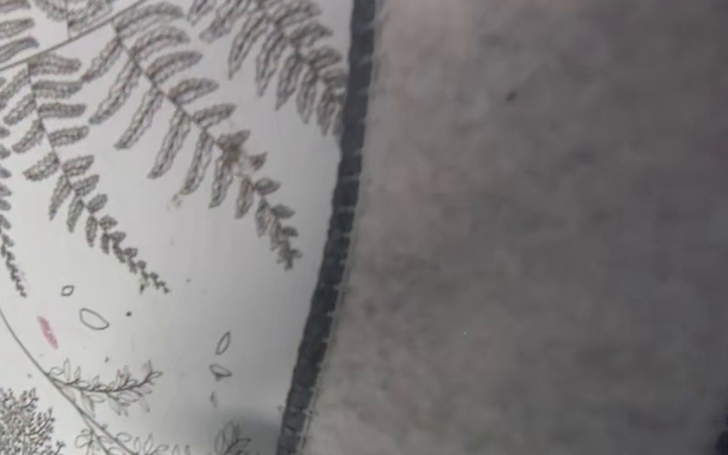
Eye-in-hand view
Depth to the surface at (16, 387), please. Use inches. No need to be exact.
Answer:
The depth is 5 inches.
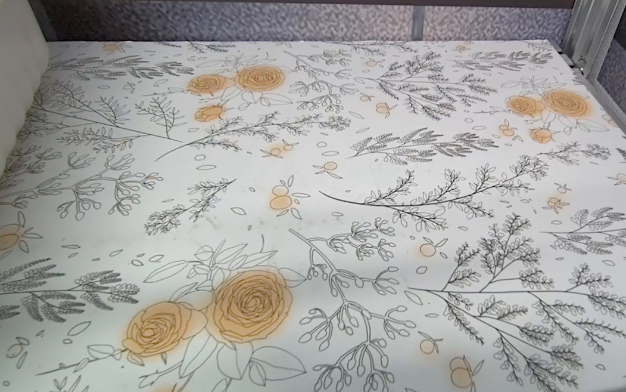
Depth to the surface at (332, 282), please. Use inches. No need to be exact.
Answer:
The depth is 8 inches.
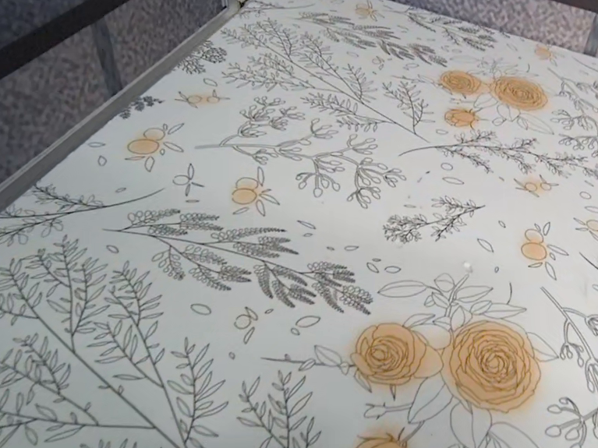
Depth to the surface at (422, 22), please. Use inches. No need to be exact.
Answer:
The depth is 15 inches.
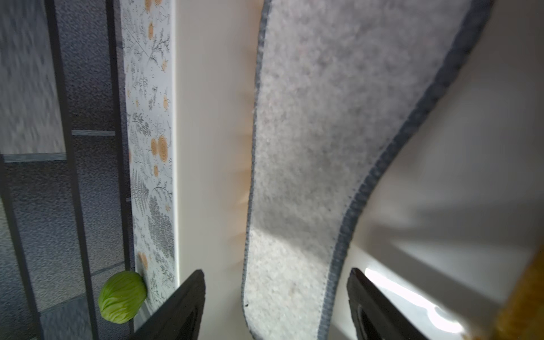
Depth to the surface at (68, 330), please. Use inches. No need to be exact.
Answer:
The depth is 20 inches.
